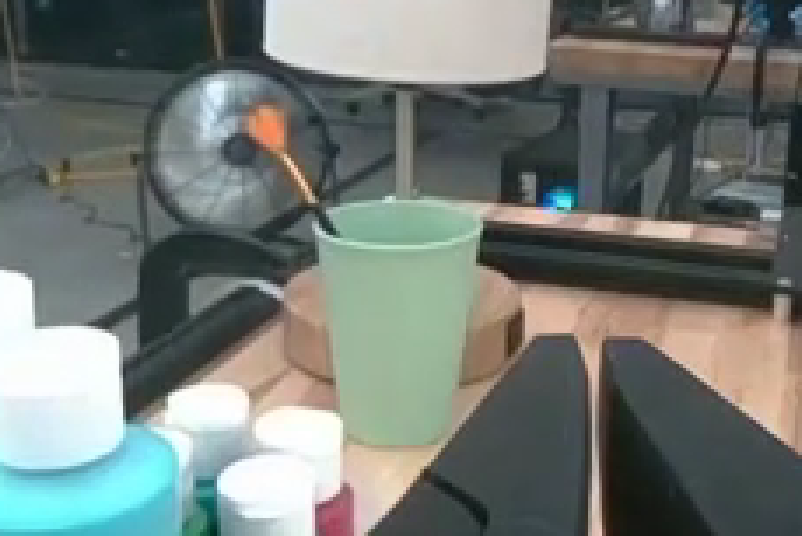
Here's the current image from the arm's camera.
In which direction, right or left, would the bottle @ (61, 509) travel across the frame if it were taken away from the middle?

left

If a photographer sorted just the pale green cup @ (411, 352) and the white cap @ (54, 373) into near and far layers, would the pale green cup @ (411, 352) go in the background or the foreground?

the background

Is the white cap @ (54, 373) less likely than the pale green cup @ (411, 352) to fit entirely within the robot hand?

no

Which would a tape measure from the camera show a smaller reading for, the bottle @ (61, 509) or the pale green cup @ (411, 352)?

the bottle

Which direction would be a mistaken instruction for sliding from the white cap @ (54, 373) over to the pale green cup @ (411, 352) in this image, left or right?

left

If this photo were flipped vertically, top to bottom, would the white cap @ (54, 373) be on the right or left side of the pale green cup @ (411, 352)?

left

